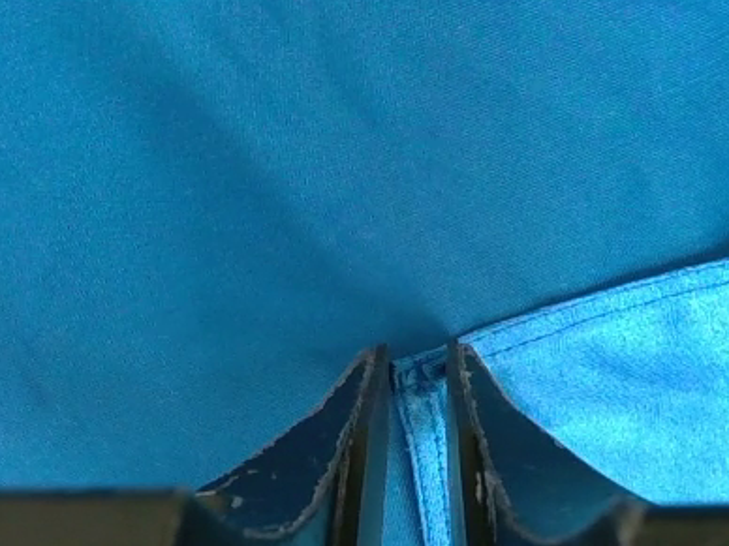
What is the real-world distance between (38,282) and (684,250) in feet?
0.424

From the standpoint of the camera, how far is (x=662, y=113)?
0.144 m

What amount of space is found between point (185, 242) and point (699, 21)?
0.108 metres

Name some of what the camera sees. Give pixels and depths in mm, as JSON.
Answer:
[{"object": "napkin", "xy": [376, 62], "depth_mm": 134}]

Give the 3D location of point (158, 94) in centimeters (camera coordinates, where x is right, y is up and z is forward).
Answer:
(-3.6, 3.1, 13.1)

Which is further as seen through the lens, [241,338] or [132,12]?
[241,338]

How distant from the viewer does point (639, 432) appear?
0.536ft

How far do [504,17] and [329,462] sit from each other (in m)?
0.089

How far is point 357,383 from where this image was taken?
0.119 meters

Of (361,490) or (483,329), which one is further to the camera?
(483,329)

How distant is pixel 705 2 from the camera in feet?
0.452

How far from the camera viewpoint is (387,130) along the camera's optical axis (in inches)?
5.44

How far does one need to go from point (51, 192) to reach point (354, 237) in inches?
2.14

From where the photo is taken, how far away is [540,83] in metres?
0.139

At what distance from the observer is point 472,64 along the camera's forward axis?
0.447 feet

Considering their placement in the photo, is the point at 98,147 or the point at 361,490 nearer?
the point at 361,490

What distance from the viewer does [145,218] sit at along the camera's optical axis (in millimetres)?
138

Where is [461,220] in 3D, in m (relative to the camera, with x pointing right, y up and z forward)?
(0.019, 0.010, 0.145)
